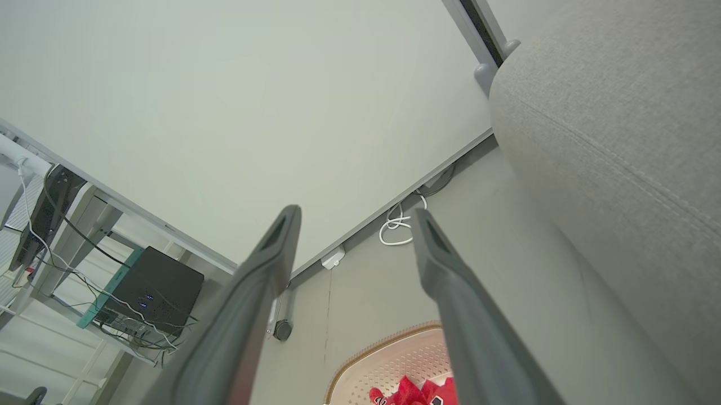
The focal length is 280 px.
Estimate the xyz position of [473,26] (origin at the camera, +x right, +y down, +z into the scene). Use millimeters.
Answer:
(257, -390, 599)

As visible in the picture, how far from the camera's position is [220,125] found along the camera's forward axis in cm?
68.2

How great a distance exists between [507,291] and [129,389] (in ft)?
7.737

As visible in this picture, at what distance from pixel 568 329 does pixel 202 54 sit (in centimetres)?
87.7

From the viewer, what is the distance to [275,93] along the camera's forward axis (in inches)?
25.56

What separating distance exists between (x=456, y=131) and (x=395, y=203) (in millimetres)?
274

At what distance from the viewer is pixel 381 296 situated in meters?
0.745

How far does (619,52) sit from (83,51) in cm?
92.2

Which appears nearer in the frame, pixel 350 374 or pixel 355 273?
pixel 350 374

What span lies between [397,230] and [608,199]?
67.4 cm

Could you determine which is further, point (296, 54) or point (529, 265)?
point (296, 54)

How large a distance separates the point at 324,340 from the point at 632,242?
0.767 metres

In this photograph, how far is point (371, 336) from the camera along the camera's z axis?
684 mm

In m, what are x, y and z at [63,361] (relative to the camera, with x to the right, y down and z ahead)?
(-2.088, 1.144, 1.785)

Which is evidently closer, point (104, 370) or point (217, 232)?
point (217, 232)

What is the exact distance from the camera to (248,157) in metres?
0.737

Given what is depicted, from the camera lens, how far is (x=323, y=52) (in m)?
0.606

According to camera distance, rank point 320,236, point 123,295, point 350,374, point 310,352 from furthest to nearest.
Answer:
point 123,295 → point 320,236 → point 310,352 → point 350,374

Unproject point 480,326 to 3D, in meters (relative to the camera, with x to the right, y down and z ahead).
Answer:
(0.029, 0.030, 0.064)

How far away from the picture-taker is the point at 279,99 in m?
0.659

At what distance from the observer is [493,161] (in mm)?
767

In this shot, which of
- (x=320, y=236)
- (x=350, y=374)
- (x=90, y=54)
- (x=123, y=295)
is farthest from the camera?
(x=123, y=295)

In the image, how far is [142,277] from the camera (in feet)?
5.588
